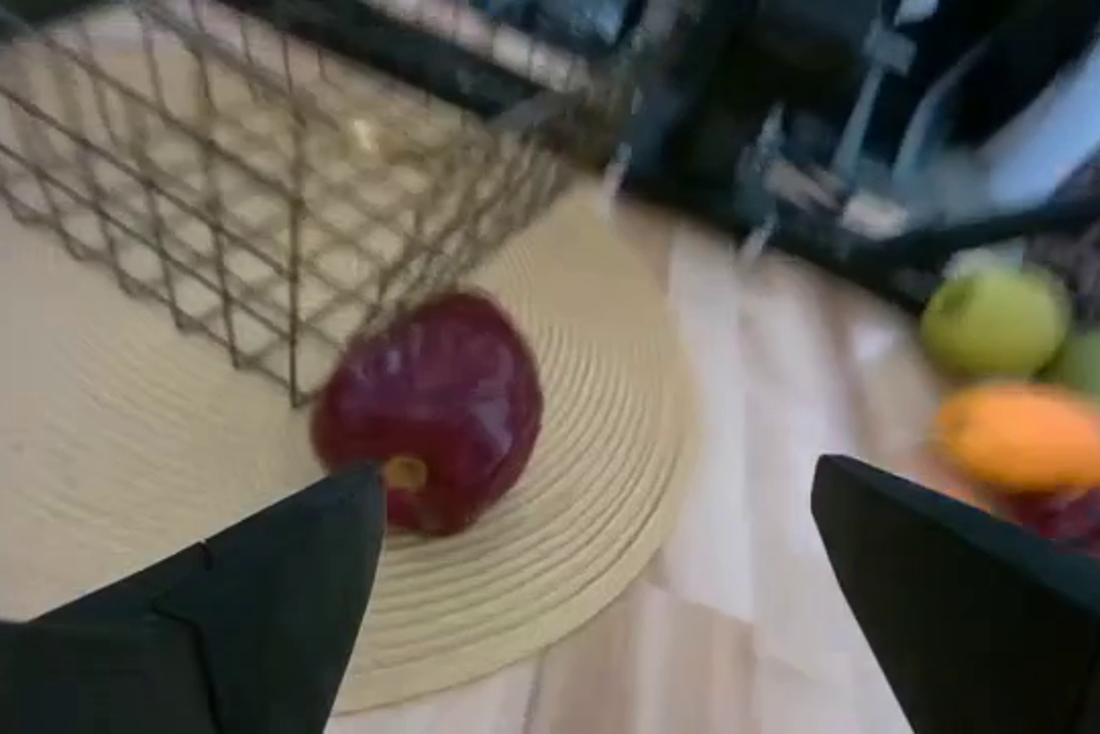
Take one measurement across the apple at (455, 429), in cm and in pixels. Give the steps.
Actual span ≈ 6.6 cm
Opposite edges: (360, 334), (513, 487)
Span in pixels = sqrt((513 - 360)^2 + (487 - 334)^2) = 216 px
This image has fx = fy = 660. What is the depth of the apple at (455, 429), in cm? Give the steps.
Depth = focal length * actual span / span in pixels = 660 * 6.6 / 216 = 20.2 cm
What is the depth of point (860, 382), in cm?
38.9
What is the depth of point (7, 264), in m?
0.234
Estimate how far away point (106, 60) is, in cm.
34.0
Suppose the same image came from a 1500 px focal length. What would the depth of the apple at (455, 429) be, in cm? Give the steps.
Depth = focal length * actual span / span in pixels = 1500 * 6.6 / 216 = 45.8 cm
